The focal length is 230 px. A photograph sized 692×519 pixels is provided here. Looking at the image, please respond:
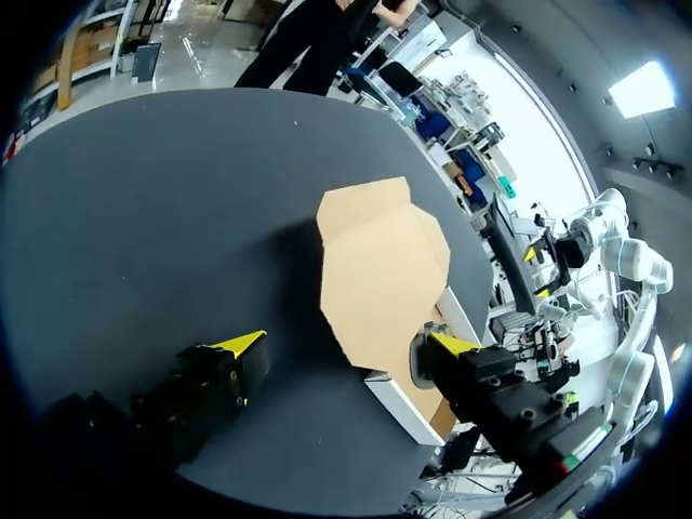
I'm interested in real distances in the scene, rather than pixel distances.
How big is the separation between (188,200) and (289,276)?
0.436 ft

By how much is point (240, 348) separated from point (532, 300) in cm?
165.3

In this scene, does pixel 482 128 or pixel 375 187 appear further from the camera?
pixel 482 128

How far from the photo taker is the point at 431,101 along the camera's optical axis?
342.0 centimetres

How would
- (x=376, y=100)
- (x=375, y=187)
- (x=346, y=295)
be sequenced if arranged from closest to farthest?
(x=346, y=295) → (x=375, y=187) → (x=376, y=100)

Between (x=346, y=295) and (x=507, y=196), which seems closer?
(x=346, y=295)

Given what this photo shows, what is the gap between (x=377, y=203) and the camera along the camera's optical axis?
25.1cm

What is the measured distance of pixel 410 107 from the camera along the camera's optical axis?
300.8cm

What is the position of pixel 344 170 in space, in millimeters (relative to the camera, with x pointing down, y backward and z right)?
(-140, -364, -6)

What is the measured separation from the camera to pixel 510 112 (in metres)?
2.928

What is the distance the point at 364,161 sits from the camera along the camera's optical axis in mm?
421

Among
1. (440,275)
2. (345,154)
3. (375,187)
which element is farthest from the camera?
(345,154)

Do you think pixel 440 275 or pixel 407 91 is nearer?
pixel 440 275

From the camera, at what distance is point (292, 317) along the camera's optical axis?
20.7 centimetres

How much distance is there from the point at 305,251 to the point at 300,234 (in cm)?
2.2

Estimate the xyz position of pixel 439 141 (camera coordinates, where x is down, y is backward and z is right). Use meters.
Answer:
(-2.203, -3.805, 1.786)

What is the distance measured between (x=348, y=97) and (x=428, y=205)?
3025 mm

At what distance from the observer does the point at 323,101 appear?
0.455m

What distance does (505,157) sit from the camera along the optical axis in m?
3.372

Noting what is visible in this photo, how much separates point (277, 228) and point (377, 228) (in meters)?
0.109

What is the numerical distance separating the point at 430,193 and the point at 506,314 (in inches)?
67.77

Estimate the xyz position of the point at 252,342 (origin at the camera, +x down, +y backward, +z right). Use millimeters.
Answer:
(38, -88, -41)

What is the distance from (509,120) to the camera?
3016mm
